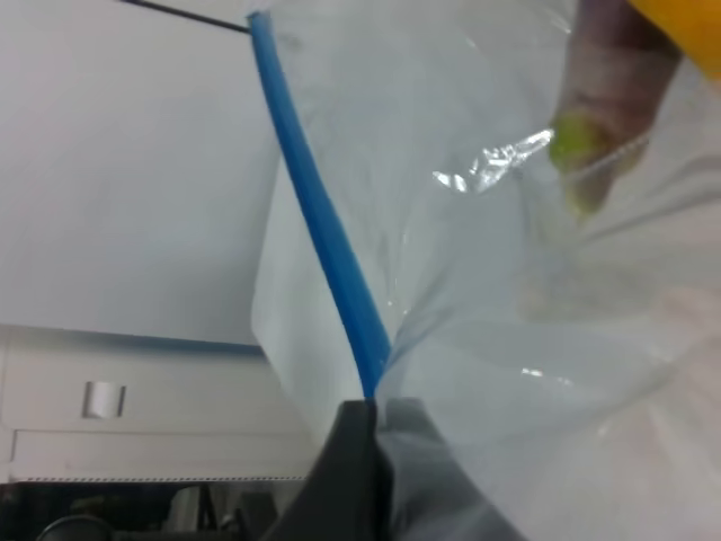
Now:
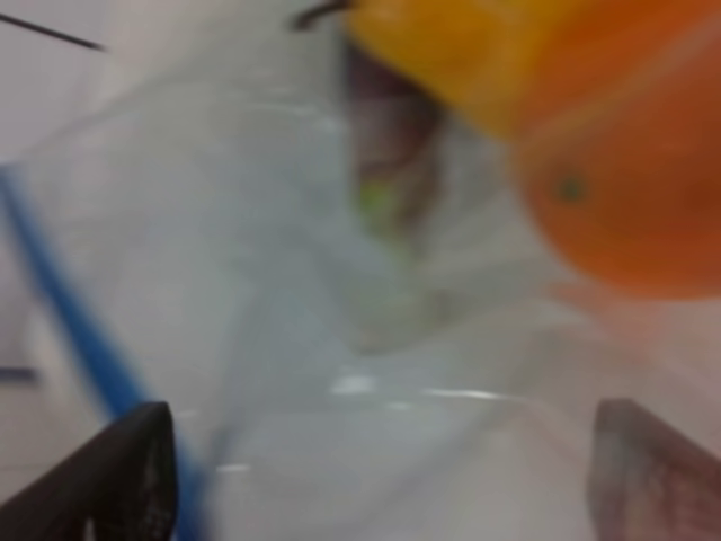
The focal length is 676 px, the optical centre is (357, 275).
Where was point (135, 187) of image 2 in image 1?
[350, 177]
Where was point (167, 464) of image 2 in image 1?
on the gripper
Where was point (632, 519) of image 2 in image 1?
on the gripper
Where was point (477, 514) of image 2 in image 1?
out of view
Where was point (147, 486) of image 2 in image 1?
on the gripper
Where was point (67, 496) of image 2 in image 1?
on the gripper
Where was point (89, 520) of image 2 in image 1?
on the gripper
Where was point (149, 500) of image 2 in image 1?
on the gripper
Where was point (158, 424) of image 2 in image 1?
on the gripper
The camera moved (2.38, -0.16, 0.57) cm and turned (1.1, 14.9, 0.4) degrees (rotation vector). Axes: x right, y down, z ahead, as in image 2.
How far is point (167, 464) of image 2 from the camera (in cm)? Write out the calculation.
In image 1: it moves with the camera, so can't triangulate
Depth by eye ≈ 11.5 cm
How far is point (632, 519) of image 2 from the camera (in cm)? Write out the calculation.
In image 1: it moves with the camera, so can't triangulate
Depth by eye ≈ 10.3 cm
